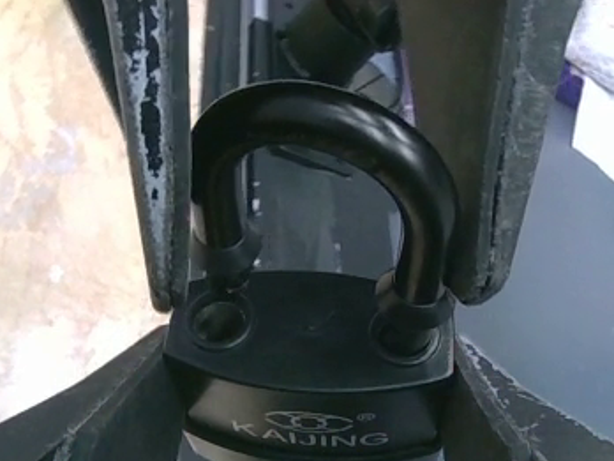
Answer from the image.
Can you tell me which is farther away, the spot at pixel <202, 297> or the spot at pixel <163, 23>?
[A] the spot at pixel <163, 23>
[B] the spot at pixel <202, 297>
[B]
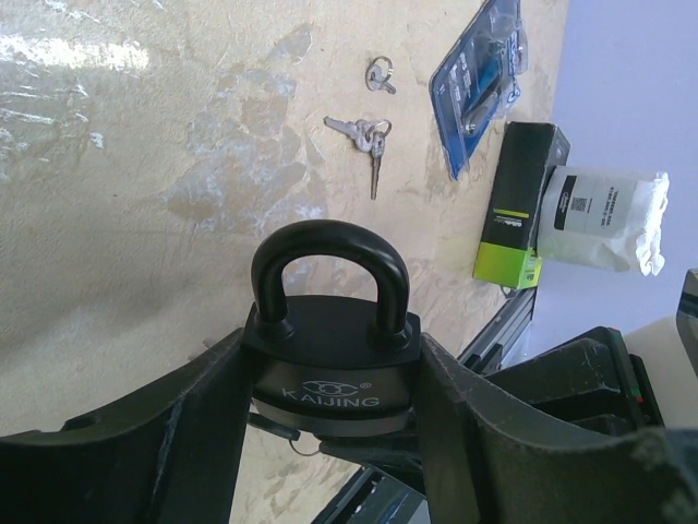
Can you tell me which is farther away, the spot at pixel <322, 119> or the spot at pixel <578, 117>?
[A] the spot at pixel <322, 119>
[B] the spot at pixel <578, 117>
[B]
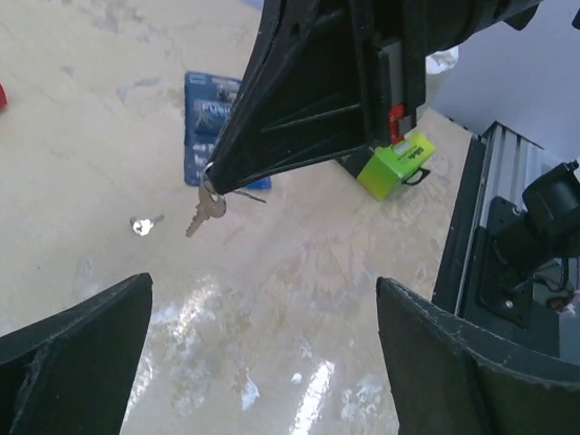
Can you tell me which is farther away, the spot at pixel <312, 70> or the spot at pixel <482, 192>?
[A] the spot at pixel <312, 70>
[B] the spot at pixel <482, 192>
[B]
